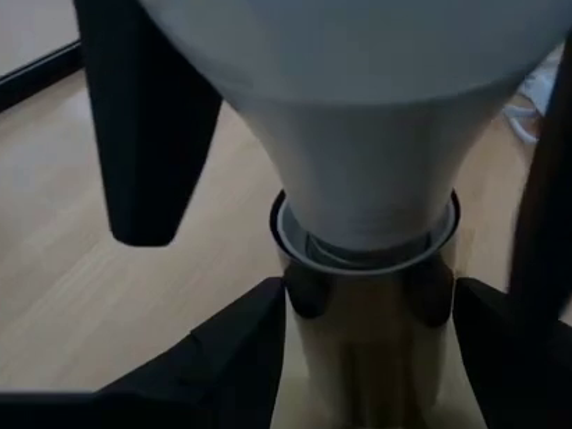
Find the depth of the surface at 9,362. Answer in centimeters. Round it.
18 cm
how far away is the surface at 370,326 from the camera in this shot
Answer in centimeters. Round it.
9 cm
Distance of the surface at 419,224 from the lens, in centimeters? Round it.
8 cm
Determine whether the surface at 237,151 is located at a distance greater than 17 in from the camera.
no
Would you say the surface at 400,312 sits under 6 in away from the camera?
yes
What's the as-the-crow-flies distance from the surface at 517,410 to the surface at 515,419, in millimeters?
2 mm
